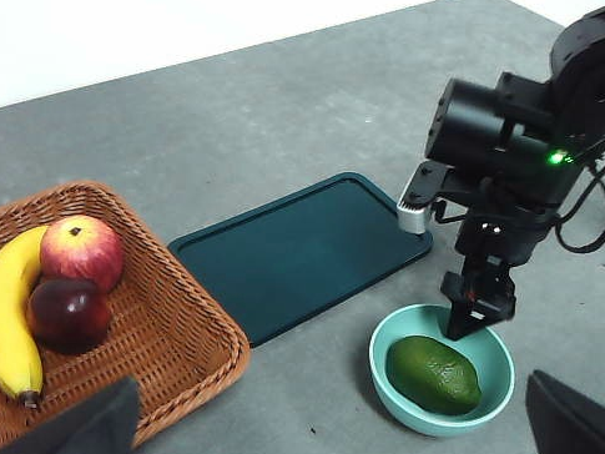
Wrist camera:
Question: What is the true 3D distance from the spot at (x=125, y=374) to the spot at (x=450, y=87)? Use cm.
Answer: 35.3 cm

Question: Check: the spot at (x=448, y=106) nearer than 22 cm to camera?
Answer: no

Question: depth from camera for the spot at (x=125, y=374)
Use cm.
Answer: 49.1 cm

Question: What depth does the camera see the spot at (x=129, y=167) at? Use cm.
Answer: 71.7 cm

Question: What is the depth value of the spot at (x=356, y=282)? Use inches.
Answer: 23.2 in

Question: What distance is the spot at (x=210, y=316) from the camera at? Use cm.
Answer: 47.6 cm

